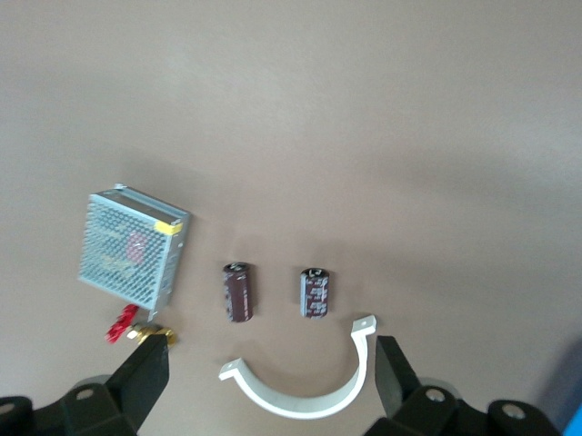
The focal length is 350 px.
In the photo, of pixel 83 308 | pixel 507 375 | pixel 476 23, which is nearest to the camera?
pixel 476 23

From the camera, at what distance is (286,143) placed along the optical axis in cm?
36.0

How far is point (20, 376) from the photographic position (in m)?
0.525

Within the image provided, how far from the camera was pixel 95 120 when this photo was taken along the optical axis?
0.396 meters

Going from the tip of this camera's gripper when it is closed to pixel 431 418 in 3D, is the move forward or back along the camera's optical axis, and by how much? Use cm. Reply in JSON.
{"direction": "back", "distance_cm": 7.0}

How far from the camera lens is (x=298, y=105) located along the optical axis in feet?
1.143

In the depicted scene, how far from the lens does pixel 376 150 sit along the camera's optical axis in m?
0.345

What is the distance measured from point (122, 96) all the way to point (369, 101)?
10.43 inches

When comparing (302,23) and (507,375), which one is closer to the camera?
(302,23)

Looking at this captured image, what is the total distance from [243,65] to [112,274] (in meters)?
0.273

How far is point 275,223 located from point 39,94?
0.311 meters

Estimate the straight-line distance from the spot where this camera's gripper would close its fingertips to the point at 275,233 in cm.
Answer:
22.9

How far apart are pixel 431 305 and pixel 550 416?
0.178 metres

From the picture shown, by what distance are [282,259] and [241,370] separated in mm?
151

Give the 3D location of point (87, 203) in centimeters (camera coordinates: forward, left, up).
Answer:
(42.5, 25.1, 2.3)

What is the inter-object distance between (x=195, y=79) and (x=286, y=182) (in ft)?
0.466

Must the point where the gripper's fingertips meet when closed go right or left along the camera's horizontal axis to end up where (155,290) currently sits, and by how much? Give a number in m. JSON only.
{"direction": "left", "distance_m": 0.145}

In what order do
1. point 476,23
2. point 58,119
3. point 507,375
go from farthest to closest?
point 58,119 → point 507,375 → point 476,23

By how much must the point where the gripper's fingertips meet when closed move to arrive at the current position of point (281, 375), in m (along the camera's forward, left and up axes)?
(0.269, 0.005, -0.127)

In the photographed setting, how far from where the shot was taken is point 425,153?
1.103ft

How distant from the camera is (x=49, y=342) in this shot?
49.7 cm

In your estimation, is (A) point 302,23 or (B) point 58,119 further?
(B) point 58,119

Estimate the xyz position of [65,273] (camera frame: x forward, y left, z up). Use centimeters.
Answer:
(46.0, 30.1, -6.8)

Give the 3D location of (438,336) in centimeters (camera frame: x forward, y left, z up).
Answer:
(38.0, -15.7, -12.4)

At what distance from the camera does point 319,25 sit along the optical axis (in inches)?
12.87

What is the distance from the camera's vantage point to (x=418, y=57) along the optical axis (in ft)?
1.041

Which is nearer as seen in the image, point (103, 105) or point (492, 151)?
point (492, 151)
